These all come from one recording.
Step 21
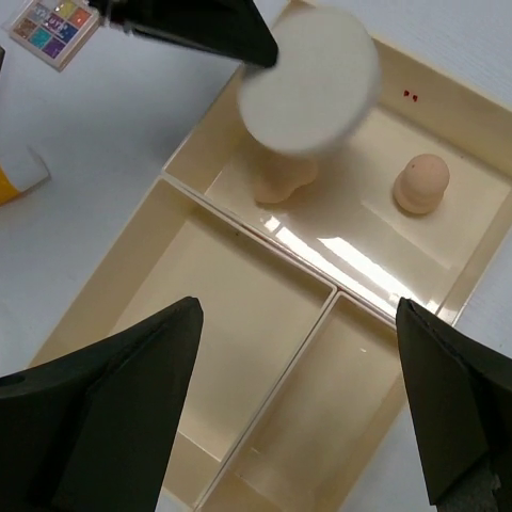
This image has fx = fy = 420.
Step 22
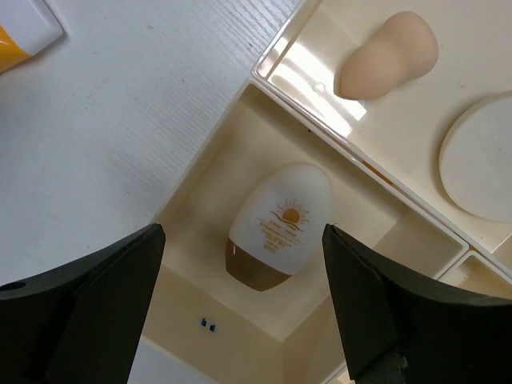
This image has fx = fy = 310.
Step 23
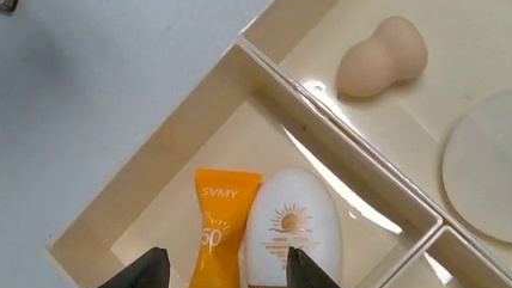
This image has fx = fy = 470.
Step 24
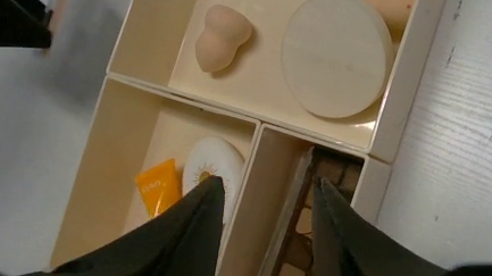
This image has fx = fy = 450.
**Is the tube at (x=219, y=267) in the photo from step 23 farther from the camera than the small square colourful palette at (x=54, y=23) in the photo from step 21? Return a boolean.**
false

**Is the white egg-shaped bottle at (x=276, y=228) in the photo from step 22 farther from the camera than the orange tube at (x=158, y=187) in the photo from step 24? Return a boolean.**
false

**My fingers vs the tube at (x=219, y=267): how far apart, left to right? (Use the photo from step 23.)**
1.1 centimetres left

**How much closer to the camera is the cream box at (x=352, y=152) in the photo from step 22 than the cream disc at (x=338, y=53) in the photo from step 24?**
15.2 centimetres

